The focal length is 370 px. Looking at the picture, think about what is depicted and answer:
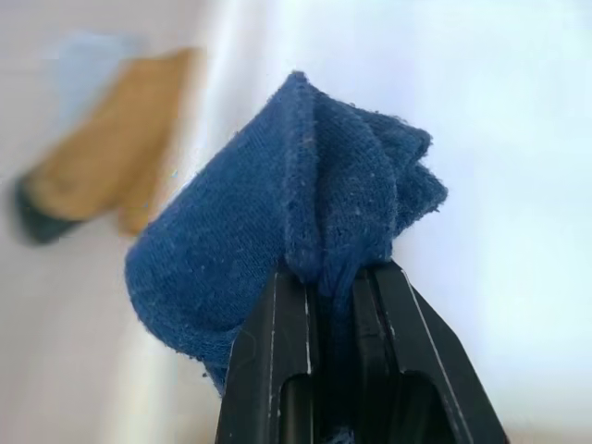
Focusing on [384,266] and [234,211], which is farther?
[234,211]

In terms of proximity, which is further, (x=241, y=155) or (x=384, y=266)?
(x=241, y=155)

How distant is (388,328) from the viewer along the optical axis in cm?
6.4

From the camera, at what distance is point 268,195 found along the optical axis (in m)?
0.099

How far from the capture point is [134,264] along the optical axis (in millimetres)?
104

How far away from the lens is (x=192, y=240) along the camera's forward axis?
102mm

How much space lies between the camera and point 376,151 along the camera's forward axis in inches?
3.46

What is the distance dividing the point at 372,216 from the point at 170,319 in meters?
0.060

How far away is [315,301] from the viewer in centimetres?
7.2

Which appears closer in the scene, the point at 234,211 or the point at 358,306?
the point at 358,306

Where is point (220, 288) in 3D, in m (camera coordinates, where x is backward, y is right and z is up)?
(-0.099, -0.019, -0.018)

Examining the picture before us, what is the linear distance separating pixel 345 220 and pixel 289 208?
14mm

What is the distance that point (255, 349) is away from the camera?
63 millimetres

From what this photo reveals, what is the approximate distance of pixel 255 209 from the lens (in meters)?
0.100

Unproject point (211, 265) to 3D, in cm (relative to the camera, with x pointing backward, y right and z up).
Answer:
(-10.1, -2.2, -1.2)

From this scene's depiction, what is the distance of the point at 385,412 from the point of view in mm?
63

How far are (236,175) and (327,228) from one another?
40 mm

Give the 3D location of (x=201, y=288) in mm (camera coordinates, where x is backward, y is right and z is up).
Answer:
(-100, -25, -18)

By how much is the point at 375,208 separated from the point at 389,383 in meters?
0.035

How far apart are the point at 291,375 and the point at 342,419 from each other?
19 mm
